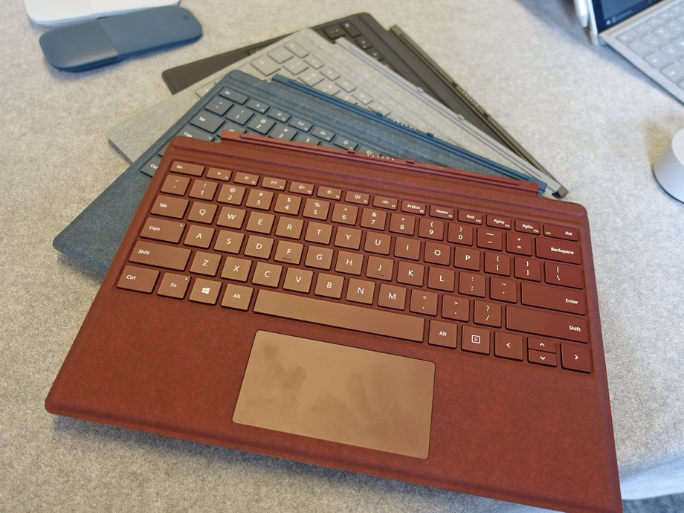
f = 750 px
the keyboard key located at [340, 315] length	9.7 cm
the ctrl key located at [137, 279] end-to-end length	2.2 cm
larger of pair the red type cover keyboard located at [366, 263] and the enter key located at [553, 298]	the red type cover keyboard
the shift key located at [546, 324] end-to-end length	4.9 cm
